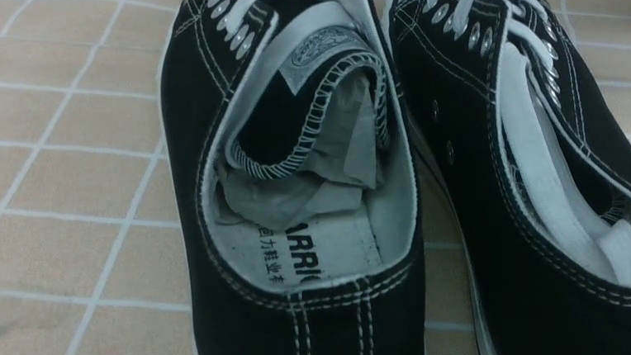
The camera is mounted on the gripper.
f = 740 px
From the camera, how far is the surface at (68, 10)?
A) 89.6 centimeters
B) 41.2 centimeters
B) 41.2 centimeters
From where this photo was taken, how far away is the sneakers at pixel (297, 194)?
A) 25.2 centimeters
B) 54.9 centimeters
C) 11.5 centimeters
A) 25.2 centimeters
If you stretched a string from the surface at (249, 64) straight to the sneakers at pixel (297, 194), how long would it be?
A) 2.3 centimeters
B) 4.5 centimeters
B) 4.5 centimeters
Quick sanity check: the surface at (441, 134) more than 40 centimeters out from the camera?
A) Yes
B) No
B) No
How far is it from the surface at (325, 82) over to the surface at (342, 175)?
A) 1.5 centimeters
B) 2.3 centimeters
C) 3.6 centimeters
C) 3.6 centimeters
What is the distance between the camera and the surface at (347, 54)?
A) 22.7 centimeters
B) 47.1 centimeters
A) 22.7 centimeters
